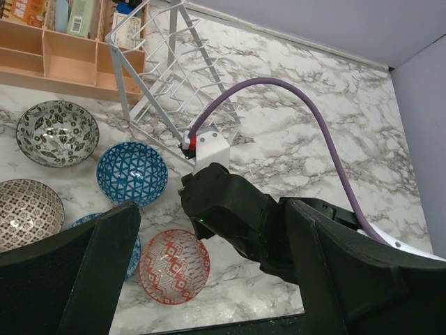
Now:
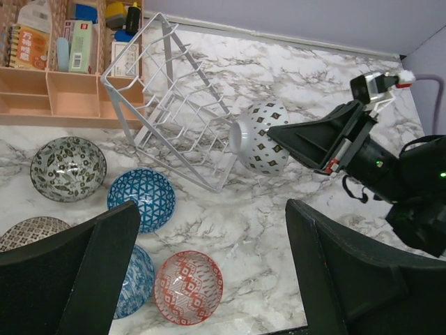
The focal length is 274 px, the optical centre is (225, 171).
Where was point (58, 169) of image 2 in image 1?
[45, 134]
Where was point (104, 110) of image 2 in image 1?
[100, 80]
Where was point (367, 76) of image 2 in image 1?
moved
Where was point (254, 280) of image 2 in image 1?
[239, 266]
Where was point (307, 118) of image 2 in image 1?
[301, 114]
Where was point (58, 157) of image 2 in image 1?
[47, 121]
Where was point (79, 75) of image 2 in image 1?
[78, 38]
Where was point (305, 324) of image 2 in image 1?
[287, 314]
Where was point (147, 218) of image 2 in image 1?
[136, 194]
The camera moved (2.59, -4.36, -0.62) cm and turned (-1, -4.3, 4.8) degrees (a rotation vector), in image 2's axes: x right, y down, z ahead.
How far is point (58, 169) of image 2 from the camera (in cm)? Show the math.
In image 1: (45, 134)
Lens distortion: small
Without the rotation = (45, 134) rotated by (1, 4.3, -4.8) degrees = (70, 145)
Shift in y = 145 − 169 = -24 px
Pixels from centre = 145 − 171 = -26 px
Depth = (focal length × move down − pixels from centre × move ahead) ÷ shift = (274 × (-4.36) − (-26) × (-0.62)) ÷ (-24) = (-1194.64 − 16.12) ÷ (-24) = -1210.76 ÷ (-24) = 50.4 cm
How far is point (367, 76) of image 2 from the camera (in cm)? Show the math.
In image 1: it moved, so can't triangulate
Estimated depth ≈ 35.2 cm
